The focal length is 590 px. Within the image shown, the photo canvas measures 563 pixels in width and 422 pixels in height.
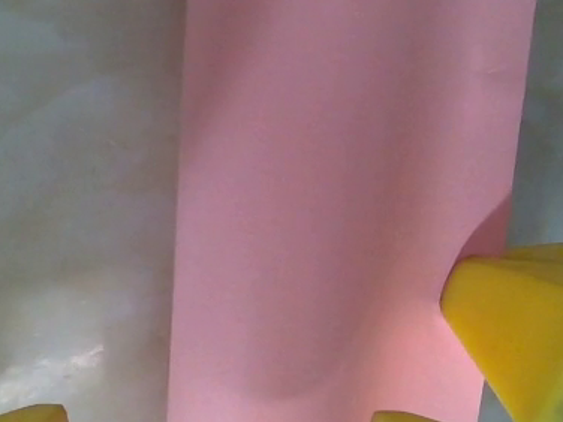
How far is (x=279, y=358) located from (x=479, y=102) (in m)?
0.08

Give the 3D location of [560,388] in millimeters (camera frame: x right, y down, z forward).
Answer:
(53, 34, 117)

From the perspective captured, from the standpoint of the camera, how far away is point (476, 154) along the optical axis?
0.15 metres

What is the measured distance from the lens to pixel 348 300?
0.14 m

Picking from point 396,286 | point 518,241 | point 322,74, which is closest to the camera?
point 322,74

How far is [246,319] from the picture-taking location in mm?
128

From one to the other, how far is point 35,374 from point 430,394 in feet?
0.33

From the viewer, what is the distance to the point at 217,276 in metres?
0.12

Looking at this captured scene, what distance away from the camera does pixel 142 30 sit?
0.335 ft

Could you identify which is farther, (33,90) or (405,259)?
(405,259)

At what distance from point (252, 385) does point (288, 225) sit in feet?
0.12

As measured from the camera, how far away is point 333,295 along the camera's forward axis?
13.6 centimetres

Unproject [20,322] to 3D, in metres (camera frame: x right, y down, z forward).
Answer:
(-0.046, 0.020, 0.099)

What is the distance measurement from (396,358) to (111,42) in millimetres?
101

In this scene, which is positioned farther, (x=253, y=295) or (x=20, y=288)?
(x=253, y=295)

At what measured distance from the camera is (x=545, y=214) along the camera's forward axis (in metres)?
0.21

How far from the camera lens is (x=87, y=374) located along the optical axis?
0.362ft

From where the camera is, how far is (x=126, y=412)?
11.8 cm

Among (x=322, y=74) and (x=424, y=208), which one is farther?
(x=424, y=208)

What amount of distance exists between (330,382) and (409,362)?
23 millimetres

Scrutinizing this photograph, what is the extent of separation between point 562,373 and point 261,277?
6.1 centimetres

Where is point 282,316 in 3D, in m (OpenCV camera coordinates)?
(0.000, 0.023, 0.131)

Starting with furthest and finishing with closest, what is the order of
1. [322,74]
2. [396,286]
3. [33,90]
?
[396,286] > [322,74] > [33,90]
